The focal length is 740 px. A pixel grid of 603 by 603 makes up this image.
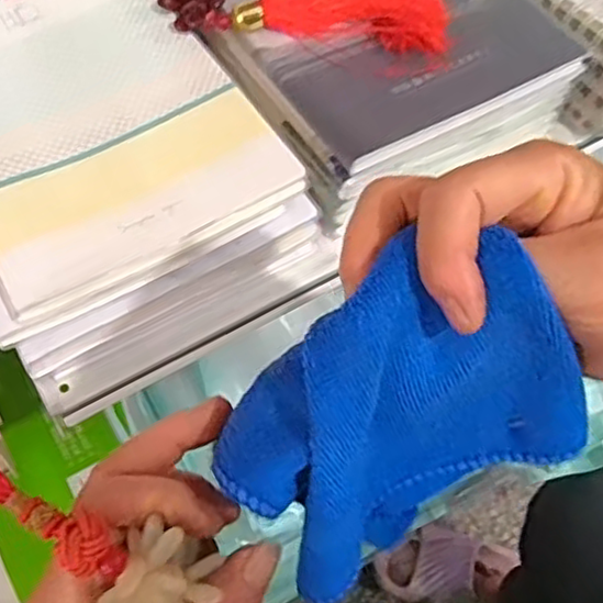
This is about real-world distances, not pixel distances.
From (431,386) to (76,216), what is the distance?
23.5 centimetres

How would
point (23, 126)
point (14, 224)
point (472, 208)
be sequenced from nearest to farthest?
point (472, 208), point (14, 224), point (23, 126)

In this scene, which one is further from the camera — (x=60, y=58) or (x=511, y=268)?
(x=60, y=58)

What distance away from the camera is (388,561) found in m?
1.084

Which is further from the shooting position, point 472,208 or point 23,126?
point 23,126

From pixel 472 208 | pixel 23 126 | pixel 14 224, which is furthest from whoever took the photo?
pixel 23 126

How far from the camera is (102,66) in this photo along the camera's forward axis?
1.507 feet

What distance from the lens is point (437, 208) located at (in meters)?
0.233

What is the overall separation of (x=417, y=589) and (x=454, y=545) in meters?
0.080

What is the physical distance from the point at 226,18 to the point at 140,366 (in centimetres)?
22.9

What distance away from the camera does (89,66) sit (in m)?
0.460

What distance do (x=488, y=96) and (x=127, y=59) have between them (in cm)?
22.9

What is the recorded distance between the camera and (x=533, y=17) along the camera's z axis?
49.7 centimetres

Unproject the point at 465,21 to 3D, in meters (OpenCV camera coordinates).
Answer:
(0.101, -0.178, 0.488)

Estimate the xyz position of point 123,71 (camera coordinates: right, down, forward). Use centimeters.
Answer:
(-11.4, -14.6, 45.8)

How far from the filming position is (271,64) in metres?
0.465

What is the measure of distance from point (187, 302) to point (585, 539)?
413 mm

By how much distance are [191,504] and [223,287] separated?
0.699ft

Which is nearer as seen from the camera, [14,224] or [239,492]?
[239,492]

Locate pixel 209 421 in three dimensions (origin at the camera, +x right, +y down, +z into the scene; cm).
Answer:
(-3.5, 4.5, 27.3)

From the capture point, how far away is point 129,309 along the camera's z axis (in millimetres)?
415

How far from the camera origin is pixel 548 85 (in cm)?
49.9

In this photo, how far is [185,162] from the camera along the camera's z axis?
0.421 metres
